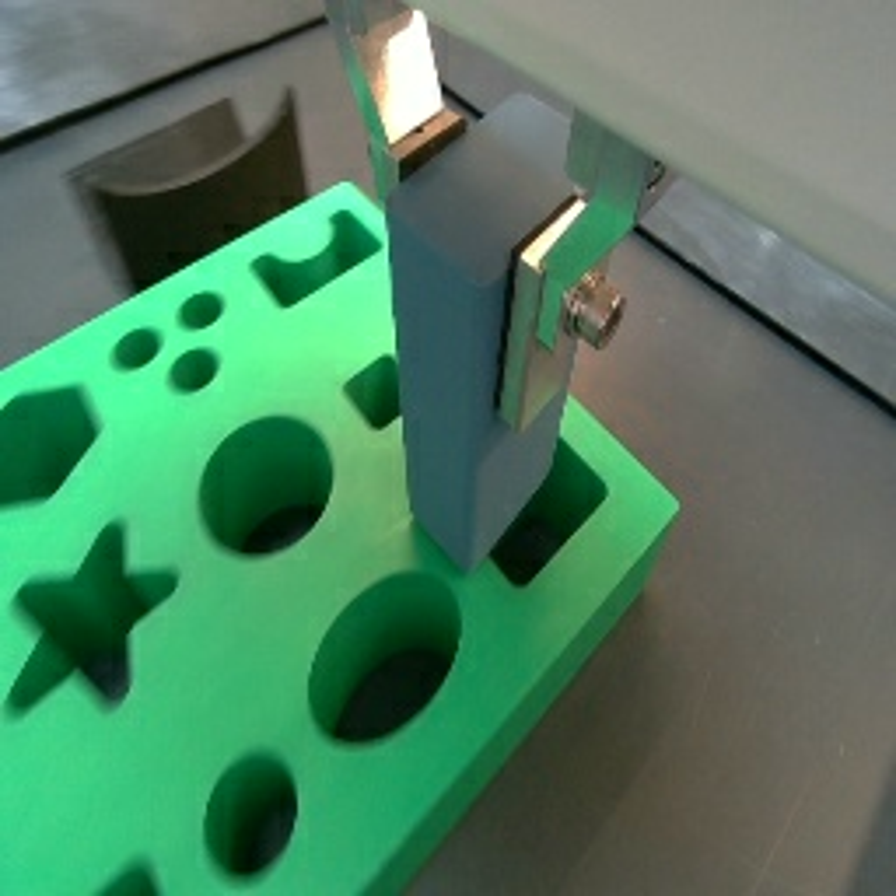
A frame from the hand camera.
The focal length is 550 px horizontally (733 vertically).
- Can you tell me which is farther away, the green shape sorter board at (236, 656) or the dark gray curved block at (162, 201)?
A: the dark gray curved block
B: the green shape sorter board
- A
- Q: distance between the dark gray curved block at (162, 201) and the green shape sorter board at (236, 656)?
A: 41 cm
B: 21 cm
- B
